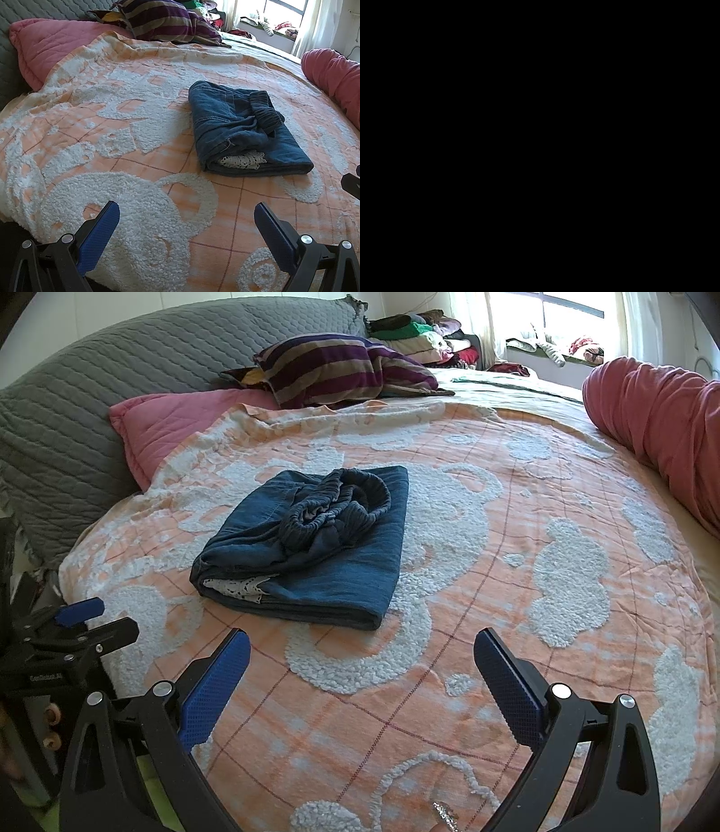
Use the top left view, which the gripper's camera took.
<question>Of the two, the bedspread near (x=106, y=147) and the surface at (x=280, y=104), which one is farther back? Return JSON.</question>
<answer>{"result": "surface at (x=280, y=104)"}</answer>
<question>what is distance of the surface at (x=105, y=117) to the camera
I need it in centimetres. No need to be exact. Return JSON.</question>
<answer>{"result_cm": 28}</answer>
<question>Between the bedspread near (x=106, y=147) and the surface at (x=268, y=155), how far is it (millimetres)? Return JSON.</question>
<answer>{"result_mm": 225}</answer>
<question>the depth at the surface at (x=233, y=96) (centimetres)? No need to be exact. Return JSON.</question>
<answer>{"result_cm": 27}</answer>
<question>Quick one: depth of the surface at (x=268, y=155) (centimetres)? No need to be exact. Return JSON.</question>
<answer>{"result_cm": 20}</answer>
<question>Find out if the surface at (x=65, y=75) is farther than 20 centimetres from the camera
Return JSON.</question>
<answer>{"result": true}</answer>
